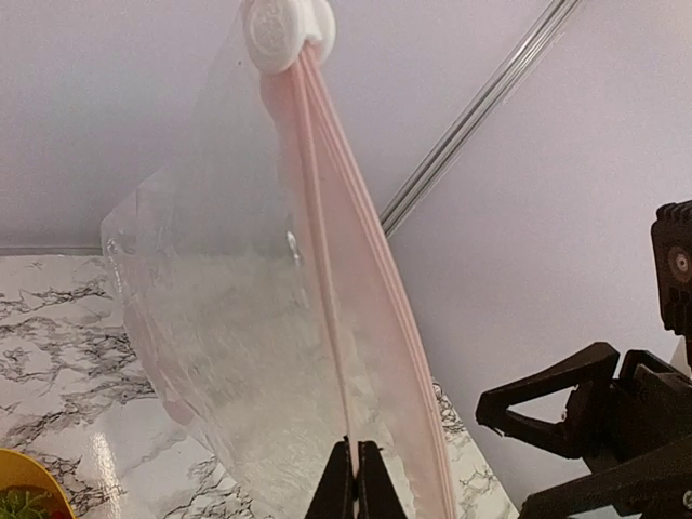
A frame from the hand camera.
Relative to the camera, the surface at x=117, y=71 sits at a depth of 30.0 cm.
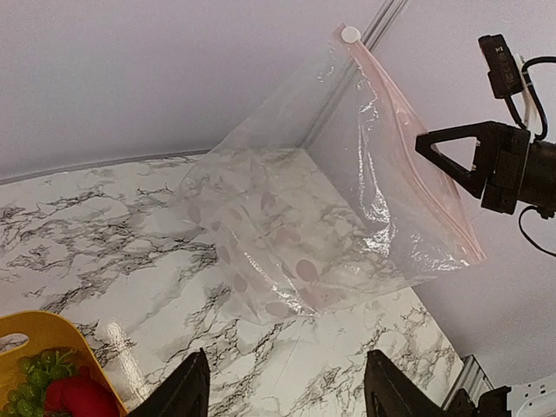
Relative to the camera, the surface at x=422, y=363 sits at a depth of 48.8 cm.
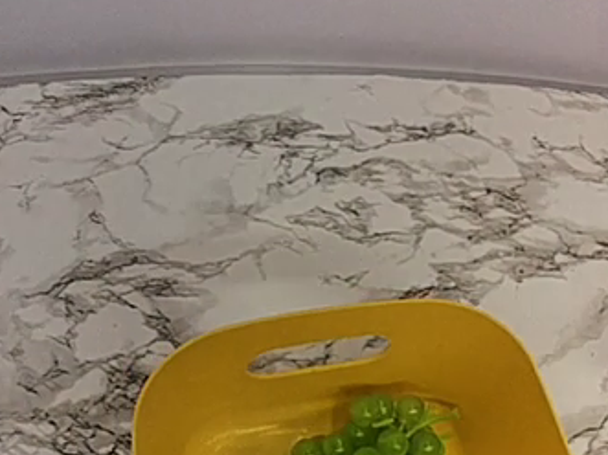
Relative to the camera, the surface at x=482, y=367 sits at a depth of 33.9 cm.
